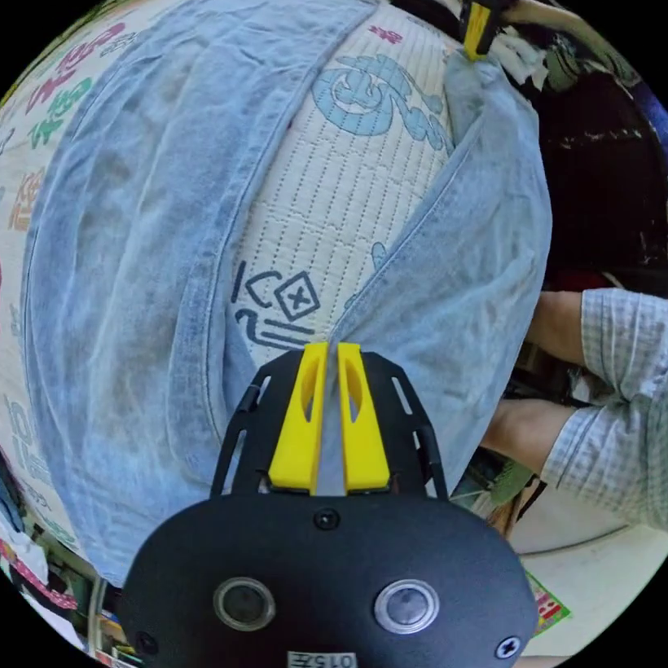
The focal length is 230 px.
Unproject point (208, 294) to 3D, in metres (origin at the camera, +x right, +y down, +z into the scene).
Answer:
(-0.086, -0.027, 0.142)

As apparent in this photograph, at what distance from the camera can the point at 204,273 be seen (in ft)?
0.452

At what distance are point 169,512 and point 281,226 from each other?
0.996 feet

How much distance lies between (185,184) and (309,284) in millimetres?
125

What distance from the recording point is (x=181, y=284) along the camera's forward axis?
139 mm

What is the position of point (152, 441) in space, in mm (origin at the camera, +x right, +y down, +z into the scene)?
(-157, 93, 147)

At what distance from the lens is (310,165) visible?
0.536 feet

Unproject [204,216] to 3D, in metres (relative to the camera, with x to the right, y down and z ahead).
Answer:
(-0.090, -0.082, 0.132)

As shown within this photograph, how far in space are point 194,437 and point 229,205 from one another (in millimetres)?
181

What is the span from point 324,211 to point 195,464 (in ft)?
0.810

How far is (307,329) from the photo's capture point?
7.53 inches

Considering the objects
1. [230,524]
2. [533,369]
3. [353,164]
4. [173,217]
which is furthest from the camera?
[533,369]

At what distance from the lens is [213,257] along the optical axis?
0.448 ft

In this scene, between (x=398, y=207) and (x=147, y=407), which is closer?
(x=147, y=407)

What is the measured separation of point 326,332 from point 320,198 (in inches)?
4.51

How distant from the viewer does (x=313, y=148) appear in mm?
160

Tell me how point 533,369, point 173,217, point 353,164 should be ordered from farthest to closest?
1. point 533,369
2. point 353,164
3. point 173,217

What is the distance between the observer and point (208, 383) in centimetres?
15.5

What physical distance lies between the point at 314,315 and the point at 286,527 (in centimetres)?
16.0

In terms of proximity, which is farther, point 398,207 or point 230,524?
point 398,207

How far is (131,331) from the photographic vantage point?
132 mm

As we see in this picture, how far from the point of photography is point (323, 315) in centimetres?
19.3
